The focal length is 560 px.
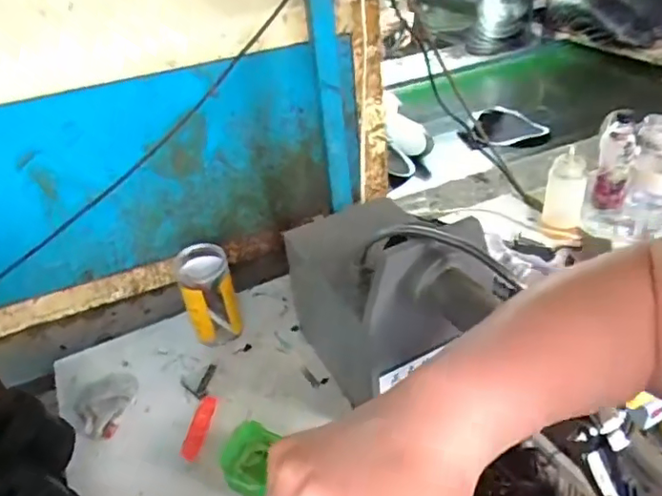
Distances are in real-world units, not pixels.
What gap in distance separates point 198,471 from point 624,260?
639 millimetres

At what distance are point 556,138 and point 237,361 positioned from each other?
131.3 cm

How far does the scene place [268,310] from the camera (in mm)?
1056

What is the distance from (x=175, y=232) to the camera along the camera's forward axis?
3.920 ft

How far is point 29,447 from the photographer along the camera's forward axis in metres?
0.615

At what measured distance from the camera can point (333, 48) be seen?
1001 millimetres

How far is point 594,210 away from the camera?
1.251 metres

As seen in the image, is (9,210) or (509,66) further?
(509,66)

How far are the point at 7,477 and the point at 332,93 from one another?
772 millimetres

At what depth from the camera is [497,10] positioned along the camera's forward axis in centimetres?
261.9

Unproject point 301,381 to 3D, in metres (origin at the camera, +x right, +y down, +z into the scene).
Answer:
(-0.047, 0.217, 0.919)

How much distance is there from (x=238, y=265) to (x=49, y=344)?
1.377 ft

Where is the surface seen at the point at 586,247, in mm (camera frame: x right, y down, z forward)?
(520, -1, 1151)

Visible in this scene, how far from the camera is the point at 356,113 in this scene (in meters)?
1.214

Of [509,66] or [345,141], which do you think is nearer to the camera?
[345,141]

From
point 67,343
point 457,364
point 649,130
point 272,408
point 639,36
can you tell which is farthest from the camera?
point 639,36

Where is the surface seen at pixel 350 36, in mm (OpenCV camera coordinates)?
(41, -438, 1171)

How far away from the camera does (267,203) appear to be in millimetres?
1245

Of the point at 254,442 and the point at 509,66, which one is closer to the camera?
the point at 254,442

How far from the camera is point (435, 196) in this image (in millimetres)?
1423

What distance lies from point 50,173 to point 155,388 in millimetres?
439

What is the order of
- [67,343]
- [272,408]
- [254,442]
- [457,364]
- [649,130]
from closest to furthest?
[457,364]
[254,442]
[272,408]
[649,130]
[67,343]

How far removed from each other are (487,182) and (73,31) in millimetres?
1030
